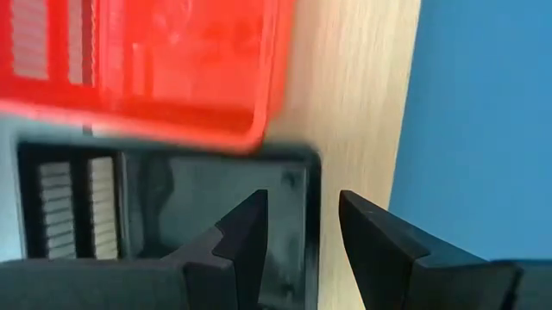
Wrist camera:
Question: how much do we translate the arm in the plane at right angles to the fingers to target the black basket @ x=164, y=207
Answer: Left 0.08 m, down 0.03 m

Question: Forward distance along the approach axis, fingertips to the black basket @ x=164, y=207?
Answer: Around 0.06 m

